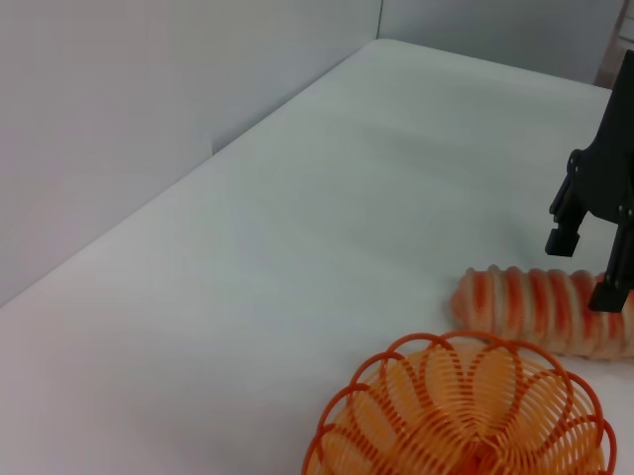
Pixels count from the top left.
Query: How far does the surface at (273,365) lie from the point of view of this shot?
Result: 37.6 cm
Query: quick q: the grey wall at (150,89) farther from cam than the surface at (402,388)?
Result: yes
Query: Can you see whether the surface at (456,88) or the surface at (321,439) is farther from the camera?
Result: the surface at (456,88)
